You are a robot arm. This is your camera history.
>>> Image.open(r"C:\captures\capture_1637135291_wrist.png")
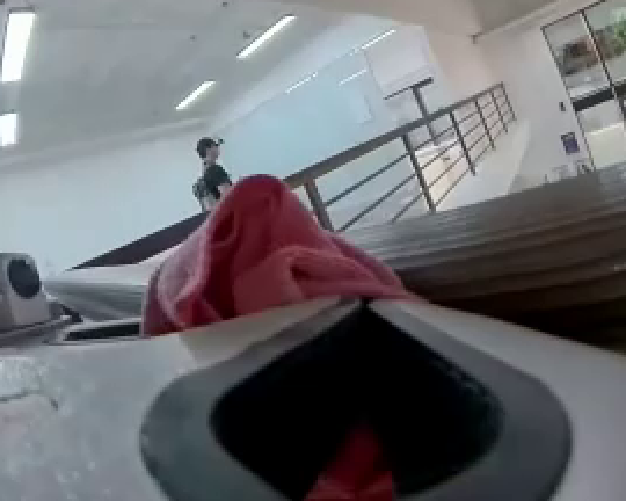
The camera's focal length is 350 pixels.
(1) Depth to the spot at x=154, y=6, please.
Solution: Around 3.52 metres
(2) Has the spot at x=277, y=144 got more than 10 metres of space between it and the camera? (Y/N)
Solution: N
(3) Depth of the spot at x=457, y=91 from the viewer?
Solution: Around 4.21 metres
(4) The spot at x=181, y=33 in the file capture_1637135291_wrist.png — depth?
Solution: Around 4.51 metres
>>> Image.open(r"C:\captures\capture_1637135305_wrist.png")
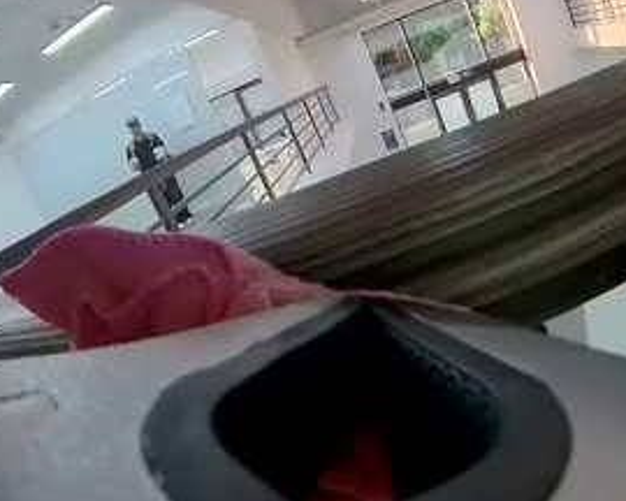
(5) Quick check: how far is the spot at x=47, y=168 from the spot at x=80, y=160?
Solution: Around 0.83 metres
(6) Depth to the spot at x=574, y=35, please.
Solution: Around 5.39 metres
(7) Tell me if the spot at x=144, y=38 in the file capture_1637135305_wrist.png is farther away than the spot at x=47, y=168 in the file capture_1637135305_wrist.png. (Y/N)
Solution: N
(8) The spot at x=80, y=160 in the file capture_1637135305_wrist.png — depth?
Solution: Around 5.20 metres
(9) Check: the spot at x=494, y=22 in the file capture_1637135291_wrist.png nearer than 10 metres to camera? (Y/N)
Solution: Y
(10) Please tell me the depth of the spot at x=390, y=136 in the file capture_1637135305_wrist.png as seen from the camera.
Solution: Around 7.20 metres
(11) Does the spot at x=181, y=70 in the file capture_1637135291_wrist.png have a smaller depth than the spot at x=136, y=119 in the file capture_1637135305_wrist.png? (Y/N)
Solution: N
